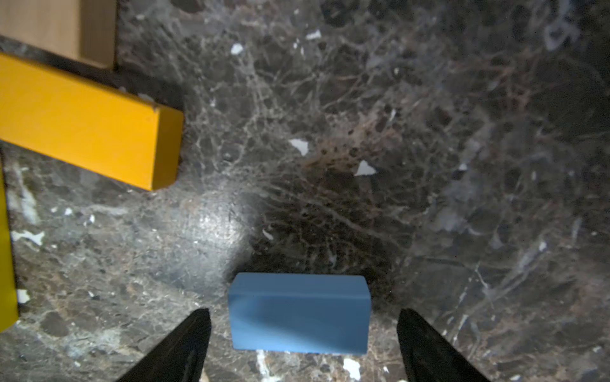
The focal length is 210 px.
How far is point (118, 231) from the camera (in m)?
0.10
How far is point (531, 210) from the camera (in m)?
0.09
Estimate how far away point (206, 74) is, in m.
0.08
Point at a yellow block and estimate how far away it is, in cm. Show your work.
Pixel: (66, 117)
Edges: (71, 163), (98, 83)
Apparent size = sqrt((98 - 71)^2 + (163 - 83)^2) = 84 px
True size ≈ 3.0 cm
Depth = focal length * true size / apparent size = 210 * 3.0 / 84 = 7.5 cm
